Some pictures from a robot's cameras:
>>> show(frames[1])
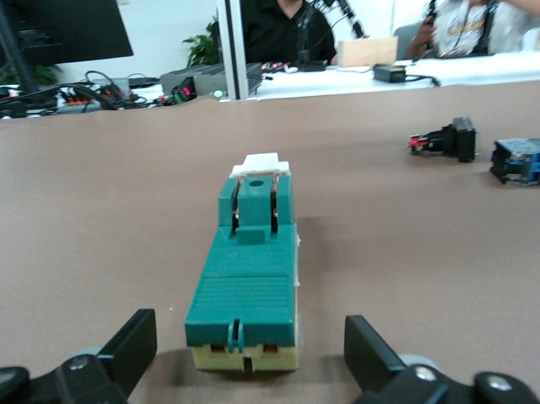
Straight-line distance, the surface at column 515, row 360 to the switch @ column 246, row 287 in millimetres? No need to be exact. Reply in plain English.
roughly 115 mm
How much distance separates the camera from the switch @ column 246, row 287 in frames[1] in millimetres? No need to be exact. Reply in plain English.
The switch @ column 246, row 287 in frames[1] sits about 139 mm away.
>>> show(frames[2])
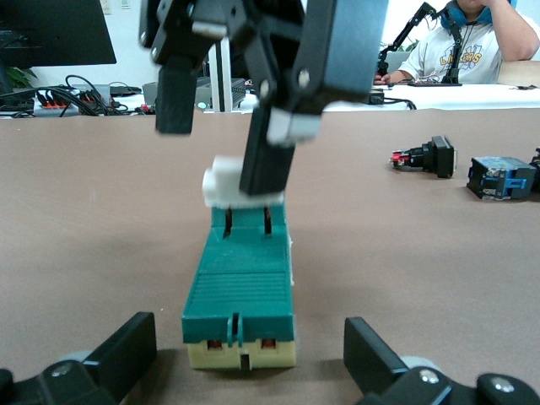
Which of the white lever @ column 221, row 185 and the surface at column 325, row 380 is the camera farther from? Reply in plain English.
It's the white lever @ column 221, row 185.
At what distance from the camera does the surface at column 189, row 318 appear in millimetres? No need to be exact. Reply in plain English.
123 mm from the camera.
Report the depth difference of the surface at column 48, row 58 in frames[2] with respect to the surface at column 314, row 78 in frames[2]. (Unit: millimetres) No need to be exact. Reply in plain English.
786 mm more distance.
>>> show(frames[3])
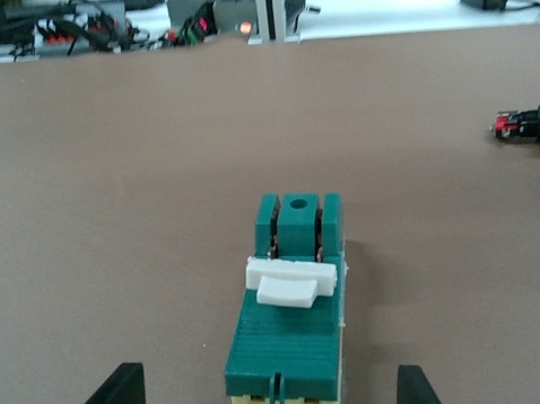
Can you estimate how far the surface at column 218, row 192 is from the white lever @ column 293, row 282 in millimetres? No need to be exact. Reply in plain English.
Around 169 mm.
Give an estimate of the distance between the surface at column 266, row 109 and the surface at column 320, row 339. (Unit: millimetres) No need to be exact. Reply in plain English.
Close to 334 mm.
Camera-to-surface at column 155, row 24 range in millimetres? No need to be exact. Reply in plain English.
979 mm.
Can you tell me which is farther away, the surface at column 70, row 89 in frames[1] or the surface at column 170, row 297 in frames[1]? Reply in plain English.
The surface at column 70, row 89 in frames[1].
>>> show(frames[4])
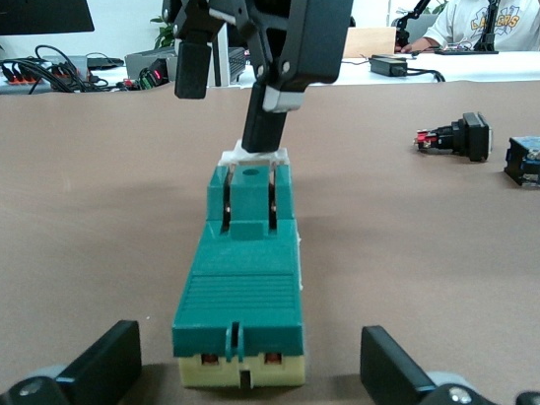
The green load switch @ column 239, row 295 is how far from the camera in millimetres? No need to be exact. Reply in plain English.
Approximately 134 mm.
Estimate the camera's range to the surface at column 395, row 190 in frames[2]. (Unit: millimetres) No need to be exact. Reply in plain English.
Depth: 309 mm.
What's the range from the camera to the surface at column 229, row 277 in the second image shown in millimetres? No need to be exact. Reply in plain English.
That's 141 mm.
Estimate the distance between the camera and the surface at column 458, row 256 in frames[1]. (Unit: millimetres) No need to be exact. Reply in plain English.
The surface at column 458, row 256 in frames[1] sits about 195 mm away.
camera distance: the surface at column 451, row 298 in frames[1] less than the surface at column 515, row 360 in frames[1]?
no
